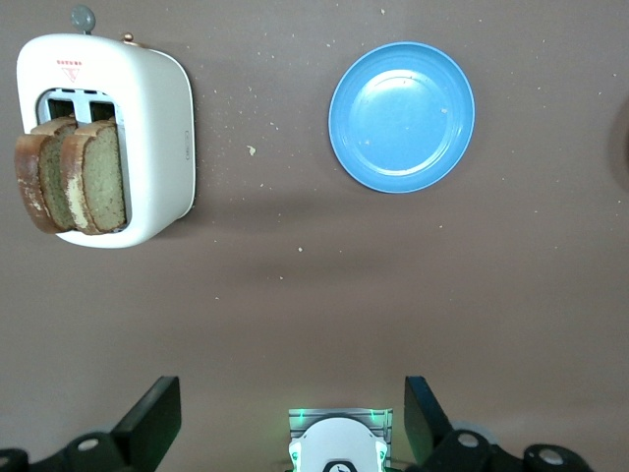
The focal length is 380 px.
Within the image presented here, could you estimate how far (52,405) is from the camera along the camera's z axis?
70.8cm

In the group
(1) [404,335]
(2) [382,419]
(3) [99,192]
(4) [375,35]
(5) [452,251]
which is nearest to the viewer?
(3) [99,192]

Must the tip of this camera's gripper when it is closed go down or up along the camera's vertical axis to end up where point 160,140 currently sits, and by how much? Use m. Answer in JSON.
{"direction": "up", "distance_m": 0.174}

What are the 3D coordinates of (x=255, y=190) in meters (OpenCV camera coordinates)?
(-0.094, -0.075, 0.573)

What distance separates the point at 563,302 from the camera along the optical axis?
0.636 metres

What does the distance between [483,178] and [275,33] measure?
1.179ft

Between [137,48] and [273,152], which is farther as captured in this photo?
[273,152]

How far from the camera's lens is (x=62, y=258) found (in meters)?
0.608

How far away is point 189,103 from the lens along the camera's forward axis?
50.7cm

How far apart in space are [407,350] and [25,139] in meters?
0.603

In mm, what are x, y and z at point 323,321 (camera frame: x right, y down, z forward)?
(10, 137, 647)

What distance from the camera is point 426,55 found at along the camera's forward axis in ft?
1.625

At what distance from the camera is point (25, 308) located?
639 millimetres

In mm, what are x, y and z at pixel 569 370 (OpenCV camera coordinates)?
(454, 234, 680)

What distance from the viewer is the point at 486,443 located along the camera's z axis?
10.1cm

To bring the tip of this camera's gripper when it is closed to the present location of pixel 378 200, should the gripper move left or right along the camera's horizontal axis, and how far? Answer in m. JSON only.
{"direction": "right", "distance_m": 0.103}

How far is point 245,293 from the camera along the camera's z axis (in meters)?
0.630

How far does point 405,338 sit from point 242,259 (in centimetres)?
31.0

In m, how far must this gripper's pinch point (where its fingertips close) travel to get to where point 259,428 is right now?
0.643

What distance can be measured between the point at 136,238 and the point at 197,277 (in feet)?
0.656

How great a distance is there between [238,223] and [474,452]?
52.5 cm

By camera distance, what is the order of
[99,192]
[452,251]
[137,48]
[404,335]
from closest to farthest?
[99,192] < [137,48] < [452,251] < [404,335]

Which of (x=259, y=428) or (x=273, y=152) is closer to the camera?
(x=273, y=152)

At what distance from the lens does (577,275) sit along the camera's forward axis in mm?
620

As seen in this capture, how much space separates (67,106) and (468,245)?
56.7cm

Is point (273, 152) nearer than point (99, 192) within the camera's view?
No

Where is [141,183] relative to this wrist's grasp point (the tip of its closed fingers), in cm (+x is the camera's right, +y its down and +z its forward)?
(-18.0, -12.4, 24.4)
